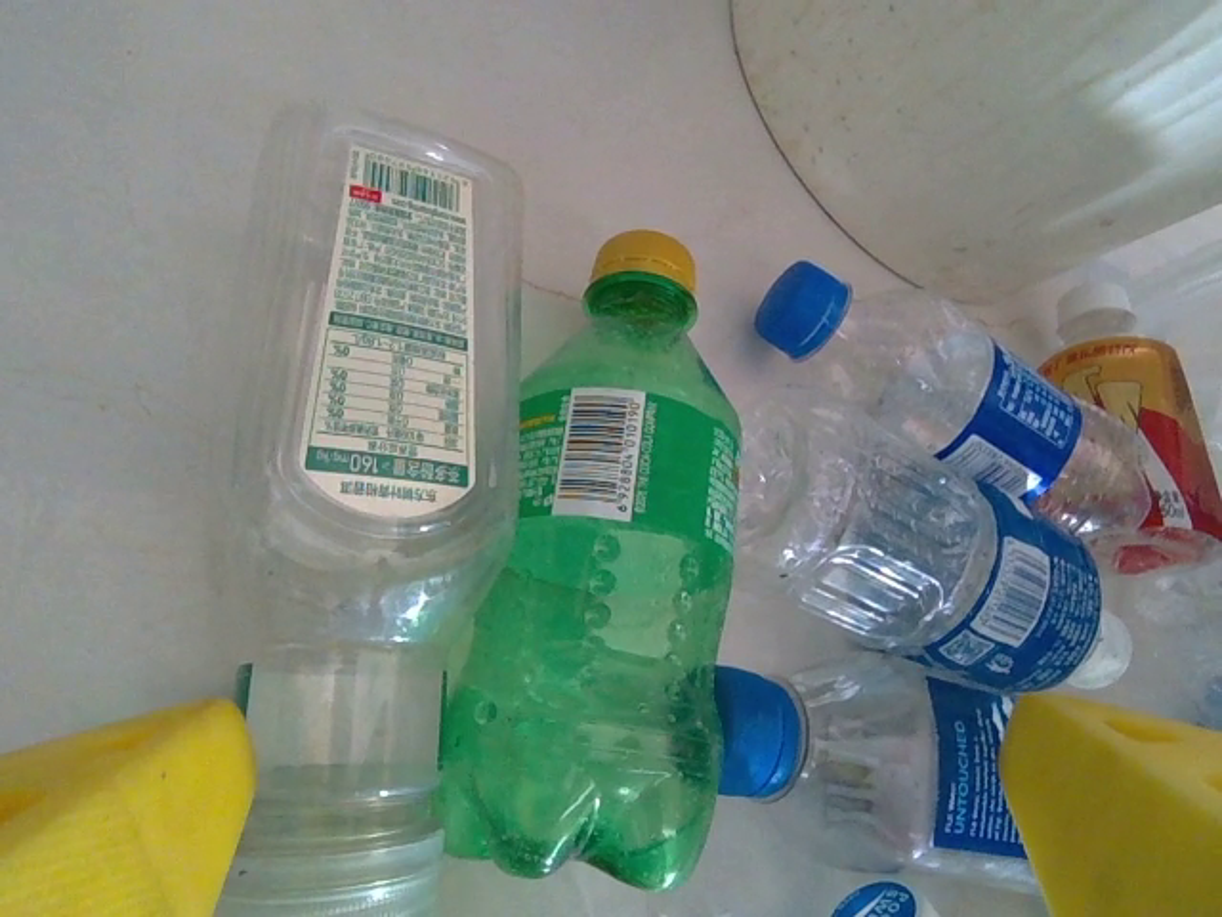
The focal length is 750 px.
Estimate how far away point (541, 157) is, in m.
0.25
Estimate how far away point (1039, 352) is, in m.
0.38
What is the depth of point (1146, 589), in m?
0.36
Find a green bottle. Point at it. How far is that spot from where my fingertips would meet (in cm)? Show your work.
Where the fingertips would meet: pixel (624, 736), depth ≈ 9.4 cm
Green bottle: pixel (611, 631), depth ≈ 15.1 cm
Forward = object depth − fingertip depth = 15.1 − 9.4 = 5.7 cm
Right of the fingertips ≈ -0.2 cm
Down from the fingertips ≈ 0.0 cm
Distance = √(forward² + right² + down²) = √(5.7² + (-0.2)² + 0.0²) = 5.7 cm
